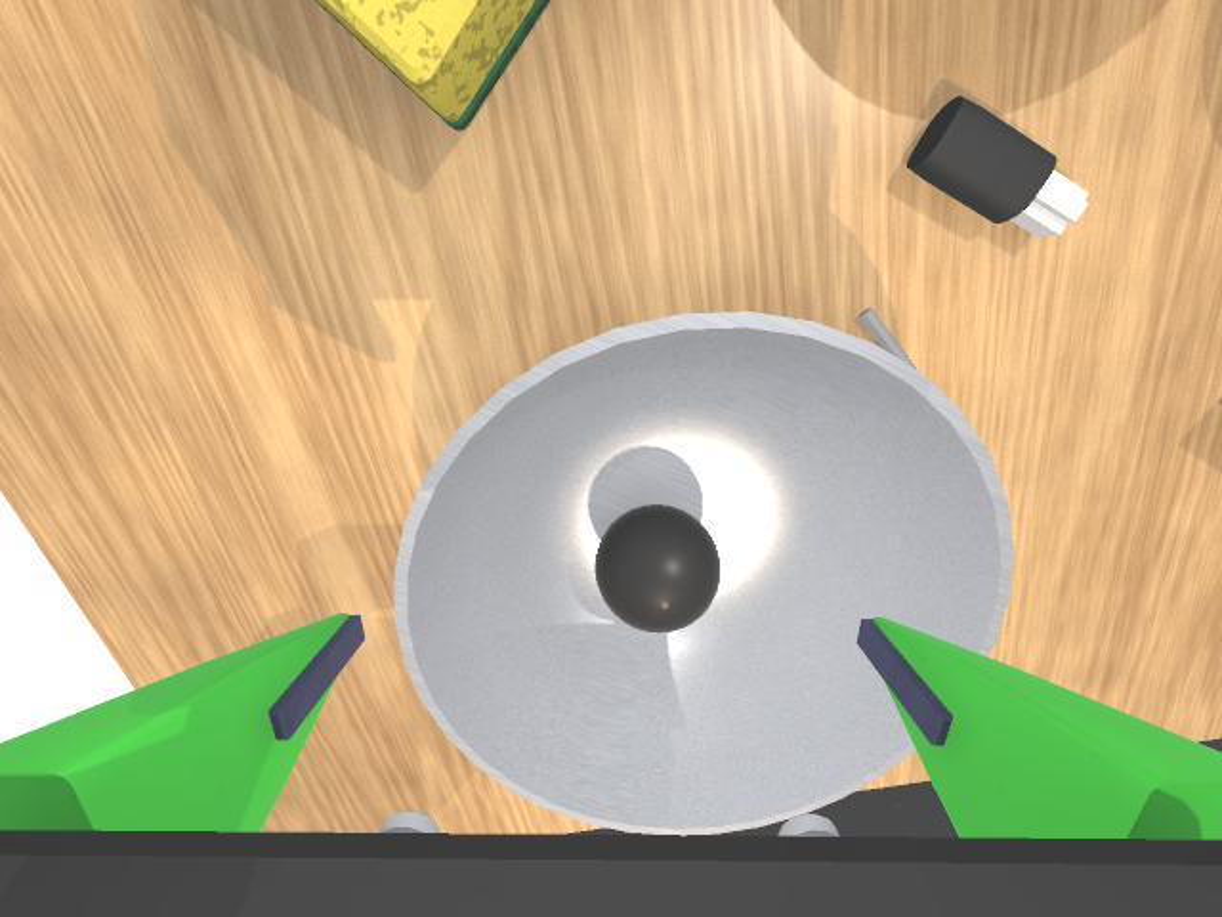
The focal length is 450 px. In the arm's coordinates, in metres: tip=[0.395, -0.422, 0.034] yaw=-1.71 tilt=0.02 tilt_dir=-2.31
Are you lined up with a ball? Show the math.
Ball: at (657, 568)
Spot straight below the gripper: (607, 491)
Gap right in the picture ≈ 0.013 m
Gap up in the picture ≈ -0.007 m
Picture right, in the arm's axes = (cos(yaw), sin(yaw)) = (cos(-1.71), sin(-1.71)) = (-0.139, -0.990)
Picture up, in the arm's axes = (-sin(yaw), cos(yaw)) = (0.990, -0.139)
Move = gap right × picture right + gap up × picture up = 0.013 × (-0.139, -0.990) + (-0.007) × (0.990, -0.139) = (-0.009, -0.012) m
Target = tip + move = (0.395, -0.422) + (-0.009, -0.012) = (0.386, -0.434) m
Length of the move = √((-0.009)² + (-0.012)²) = 0.015 m
Lined up (within 0.02 m)? 0.015 < 0.02, so yes
